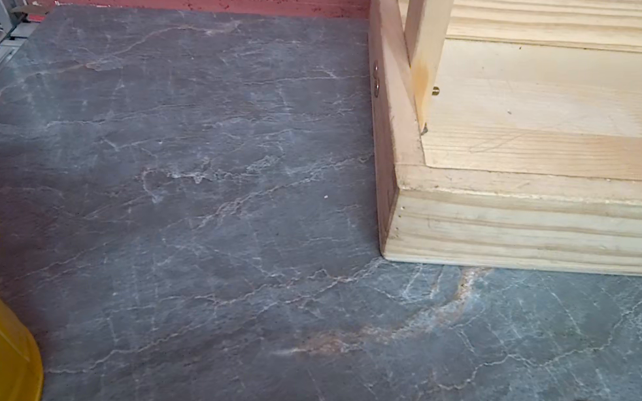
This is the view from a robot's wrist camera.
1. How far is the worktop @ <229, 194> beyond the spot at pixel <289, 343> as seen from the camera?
5.6 cm
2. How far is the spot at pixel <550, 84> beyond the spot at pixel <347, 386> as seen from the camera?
14.7 cm
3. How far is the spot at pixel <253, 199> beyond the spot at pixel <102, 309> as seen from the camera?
4.5 cm
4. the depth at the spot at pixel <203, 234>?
24.2 cm
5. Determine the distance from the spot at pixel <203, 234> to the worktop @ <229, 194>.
2.9 cm
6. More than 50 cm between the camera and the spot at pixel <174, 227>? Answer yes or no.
no
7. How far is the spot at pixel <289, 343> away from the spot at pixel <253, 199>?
8.6 cm
